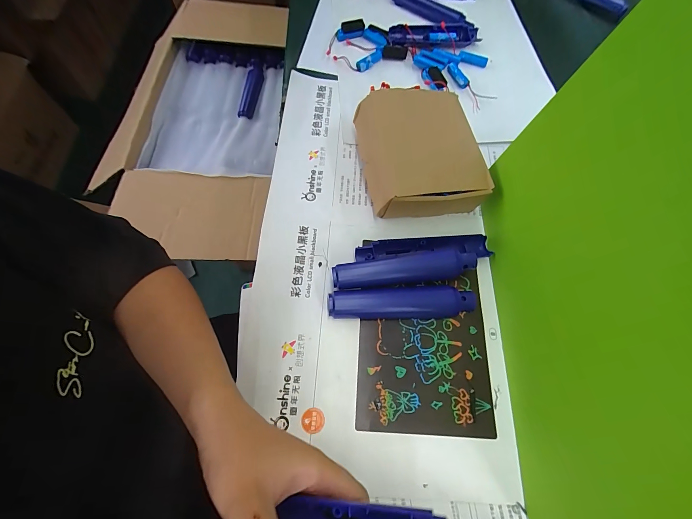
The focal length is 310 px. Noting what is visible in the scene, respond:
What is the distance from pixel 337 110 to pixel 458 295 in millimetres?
312

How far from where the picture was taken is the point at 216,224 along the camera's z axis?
0.542 metres

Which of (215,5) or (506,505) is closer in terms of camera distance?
(506,505)

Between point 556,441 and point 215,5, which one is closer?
point 556,441

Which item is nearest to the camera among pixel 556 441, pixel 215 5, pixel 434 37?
pixel 556 441

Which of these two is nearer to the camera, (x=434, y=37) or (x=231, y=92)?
(x=434, y=37)

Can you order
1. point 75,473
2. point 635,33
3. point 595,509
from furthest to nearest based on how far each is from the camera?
point 595,509, point 75,473, point 635,33

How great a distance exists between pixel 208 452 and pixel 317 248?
232 mm

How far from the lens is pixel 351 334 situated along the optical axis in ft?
1.122

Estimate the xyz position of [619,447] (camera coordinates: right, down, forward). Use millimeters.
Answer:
(288, 197, 322)

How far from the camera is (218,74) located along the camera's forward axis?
68.2cm

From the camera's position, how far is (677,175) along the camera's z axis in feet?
0.945

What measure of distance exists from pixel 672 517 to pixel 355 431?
11.78 inches

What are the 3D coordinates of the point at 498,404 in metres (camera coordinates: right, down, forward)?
(0.161, 0.153, 0.324)

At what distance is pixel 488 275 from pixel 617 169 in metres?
0.160

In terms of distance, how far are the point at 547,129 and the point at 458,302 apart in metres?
0.206

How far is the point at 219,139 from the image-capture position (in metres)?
0.637

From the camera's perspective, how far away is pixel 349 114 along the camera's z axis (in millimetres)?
436

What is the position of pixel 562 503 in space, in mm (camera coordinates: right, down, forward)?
(232, 261, 328)

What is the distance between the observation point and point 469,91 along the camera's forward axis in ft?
1.571

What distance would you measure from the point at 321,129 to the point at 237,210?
21.1 cm

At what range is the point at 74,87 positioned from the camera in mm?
1088

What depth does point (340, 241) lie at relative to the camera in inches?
15.08
